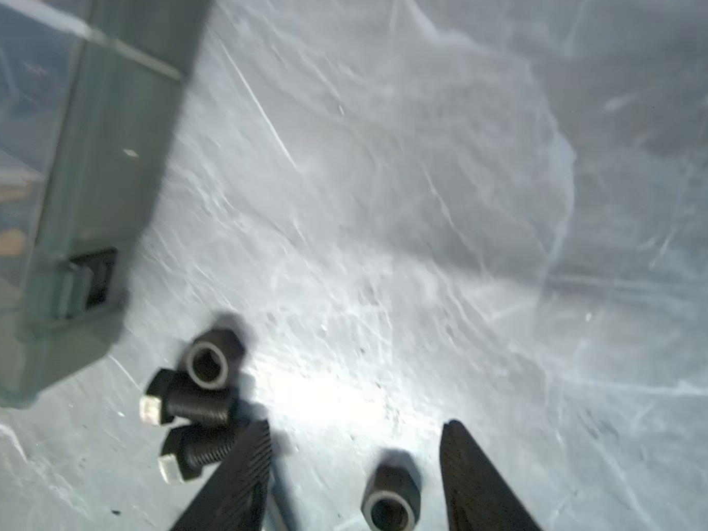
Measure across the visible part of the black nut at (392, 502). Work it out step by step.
True size ≈ 2.5 cm
Opposite edges: (364, 496), (420, 508)
Size in pixels = √((420 − 364)² + (508 − 496)²) = 57 px
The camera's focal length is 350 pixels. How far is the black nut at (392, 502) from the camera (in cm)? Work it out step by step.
Distance from the camera = focal length × true size / size in pixels = 350 × 2.5 / 57 = 15.4 cm
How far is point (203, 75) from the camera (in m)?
0.163
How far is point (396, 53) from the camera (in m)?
0.144
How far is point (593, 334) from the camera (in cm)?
13.8
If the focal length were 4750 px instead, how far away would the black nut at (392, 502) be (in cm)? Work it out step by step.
Distance from the camera = focal length × true size / size in pixels = 4750 × 2.5 / 57 = 208.3 cm
